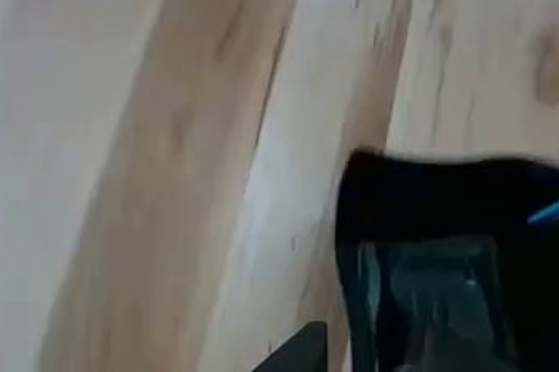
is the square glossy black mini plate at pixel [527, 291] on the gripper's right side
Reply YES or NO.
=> YES
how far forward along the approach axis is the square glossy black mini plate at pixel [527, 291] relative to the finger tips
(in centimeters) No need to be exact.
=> Still 6 cm.
